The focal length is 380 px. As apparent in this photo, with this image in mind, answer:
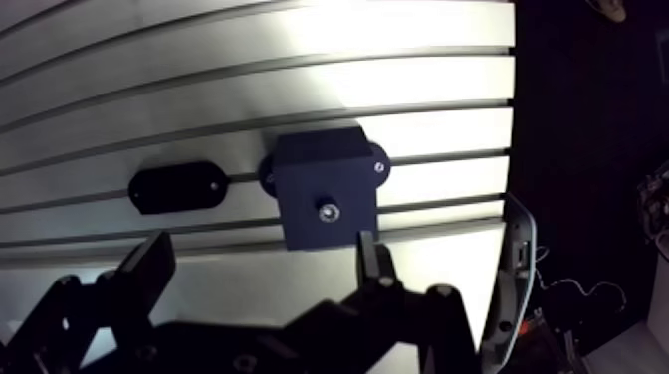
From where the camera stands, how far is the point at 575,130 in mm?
1311

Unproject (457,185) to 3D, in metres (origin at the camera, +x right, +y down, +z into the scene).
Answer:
(0.125, -0.012, 0.363)

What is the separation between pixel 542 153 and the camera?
4.427ft

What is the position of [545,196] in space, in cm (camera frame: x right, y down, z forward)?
(91.6, -0.4, 144.7)

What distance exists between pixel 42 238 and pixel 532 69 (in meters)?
1.454

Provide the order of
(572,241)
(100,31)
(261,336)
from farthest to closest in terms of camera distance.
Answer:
(572,241) > (100,31) > (261,336)

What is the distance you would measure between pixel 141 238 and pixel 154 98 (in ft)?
0.514

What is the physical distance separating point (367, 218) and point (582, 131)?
4.823 ft

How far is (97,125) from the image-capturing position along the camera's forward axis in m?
0.316

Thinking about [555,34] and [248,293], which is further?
[555,34]

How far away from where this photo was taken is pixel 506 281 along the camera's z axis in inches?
16.36

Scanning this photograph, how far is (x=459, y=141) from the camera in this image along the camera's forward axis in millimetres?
342

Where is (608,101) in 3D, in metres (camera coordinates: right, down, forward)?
(1.169, -0.402, 1.253)

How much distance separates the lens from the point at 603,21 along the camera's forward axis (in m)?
1.098

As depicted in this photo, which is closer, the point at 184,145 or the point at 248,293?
the point at 184,145

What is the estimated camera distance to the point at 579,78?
3.954 ft

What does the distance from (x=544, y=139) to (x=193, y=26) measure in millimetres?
1413

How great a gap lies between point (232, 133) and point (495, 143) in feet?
0.811

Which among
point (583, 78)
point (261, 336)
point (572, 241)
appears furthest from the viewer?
point (572, 241)

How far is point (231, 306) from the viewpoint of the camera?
1.361 feet

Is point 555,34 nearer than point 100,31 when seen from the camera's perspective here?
No

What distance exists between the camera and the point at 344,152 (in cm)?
28.2

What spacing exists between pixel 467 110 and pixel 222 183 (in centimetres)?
23.5
